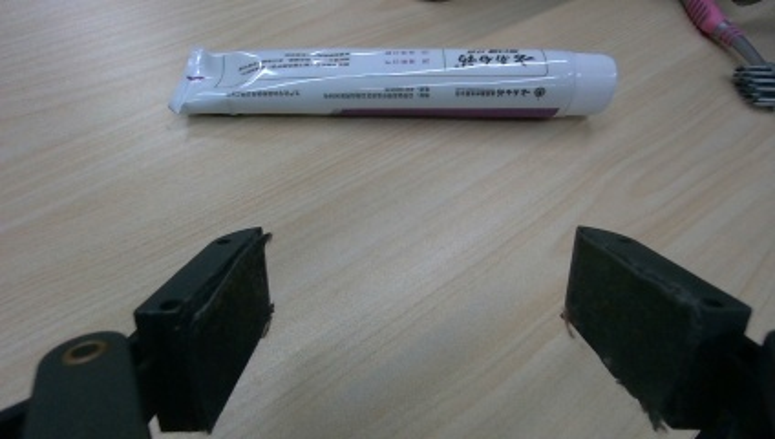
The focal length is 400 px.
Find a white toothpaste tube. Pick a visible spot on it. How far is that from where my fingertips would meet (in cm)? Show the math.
Where the fingertips would meet: at (421, 246), depth: about 11.4 cm
White toothpaste tube: at (443, 83), depth: about 17.3 cm
Ahead = object depth - fingertip depth = 17.3 - 11.4 = 5.9 cm
Right of the fingertips: about 1.5 cm
Down from the fingertips: about -6.7 cm
Total distance = sqrt(ahead^2 + right^2 + down^2) = sqrt(5.9^2 + 1.5^2 + (-6.7)^2) = 9.1 cm
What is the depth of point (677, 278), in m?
0.068
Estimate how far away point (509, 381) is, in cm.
12.4
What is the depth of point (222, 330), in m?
0.074
